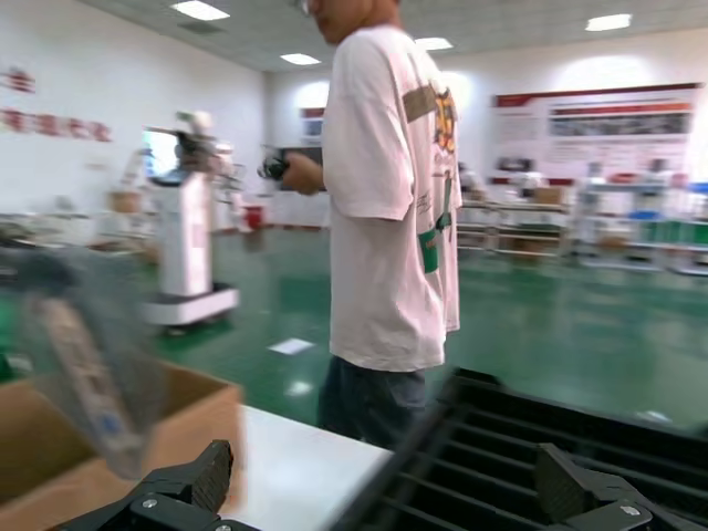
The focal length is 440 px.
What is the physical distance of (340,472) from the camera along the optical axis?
619 mm

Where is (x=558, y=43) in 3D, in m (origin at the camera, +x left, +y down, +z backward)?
(-2.749, -3.064, -5.847)

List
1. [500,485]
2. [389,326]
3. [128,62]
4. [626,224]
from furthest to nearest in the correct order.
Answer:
1. [128,62]
2. [626,224]
3. [389,326]
4. [500,485]

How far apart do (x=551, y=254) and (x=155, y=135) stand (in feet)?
19.36

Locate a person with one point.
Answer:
(388, 221)

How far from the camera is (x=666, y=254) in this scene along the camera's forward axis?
534.3cm

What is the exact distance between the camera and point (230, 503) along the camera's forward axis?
53.6 centimetres

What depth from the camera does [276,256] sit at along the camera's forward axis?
5958 mm

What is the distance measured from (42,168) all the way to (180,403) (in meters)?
5.97

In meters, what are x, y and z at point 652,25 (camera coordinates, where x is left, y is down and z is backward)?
(-3.640, -2.985, -5.277)

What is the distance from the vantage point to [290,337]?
3.13m

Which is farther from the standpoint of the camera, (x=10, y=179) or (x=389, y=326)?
(x=10, y=179)

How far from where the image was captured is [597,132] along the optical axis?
18.694 ft

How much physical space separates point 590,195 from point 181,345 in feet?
17.35

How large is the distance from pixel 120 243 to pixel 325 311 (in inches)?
128.33

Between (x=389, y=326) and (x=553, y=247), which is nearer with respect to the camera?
(x=389, y=326)

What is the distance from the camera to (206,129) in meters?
3.26

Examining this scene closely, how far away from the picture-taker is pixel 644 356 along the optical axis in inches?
112.67
